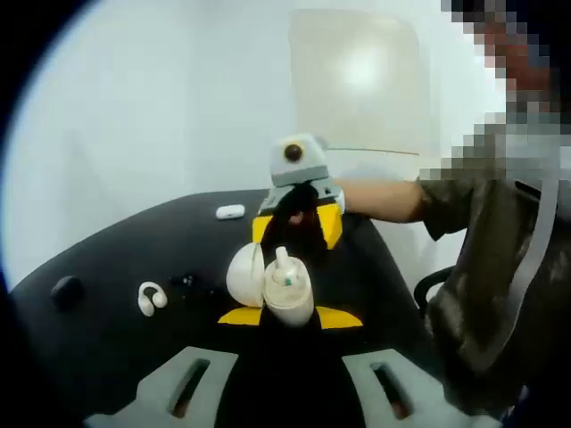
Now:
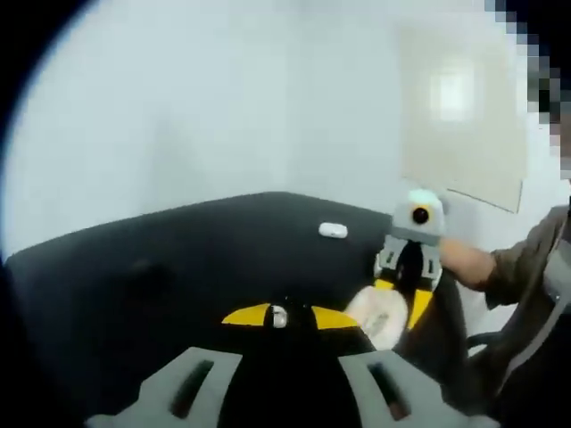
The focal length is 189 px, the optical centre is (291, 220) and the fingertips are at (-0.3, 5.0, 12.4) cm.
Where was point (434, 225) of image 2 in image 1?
[311, 156]
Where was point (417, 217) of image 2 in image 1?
[290, 155]
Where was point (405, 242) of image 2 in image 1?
[291, 187]
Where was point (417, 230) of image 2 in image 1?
[296, 169]
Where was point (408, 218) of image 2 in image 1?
[283, 160]
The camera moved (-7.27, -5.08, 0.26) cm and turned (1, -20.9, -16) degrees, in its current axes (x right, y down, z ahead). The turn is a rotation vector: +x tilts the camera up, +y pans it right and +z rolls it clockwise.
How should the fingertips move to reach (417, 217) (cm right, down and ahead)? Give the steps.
Same point in image 1: (290, 155)
Lens distortion: too large to triangulate
Depth ≈ 20.2 cm
Right of the camera ≈ 15.9 cm
Down from the camera ≈ -0.4 cm
From the fingertips = (right, down, depth) - fingertips = (15.9, -0.4, 20.2) - (-0.3, 5.0, 12.4) = (16.2, -5.4, 7.8) cm
Between the fingers? no
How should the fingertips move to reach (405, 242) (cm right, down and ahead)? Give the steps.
Same point in image 1: (291, 187)
Lens distortion: too large to triangulate
Depth ≈ 22.5 cm
Right of the camera ≈ 15.6 cm
Down from the camera ≈ 3.1 cm
From the fingertips = (right, down, depth) - fingertips = (15.6, 3.1, 22.5) - (-0.3, 5.0, 12.4) = (15.9, -1.9, 10.1) cm
Between the fingers? no
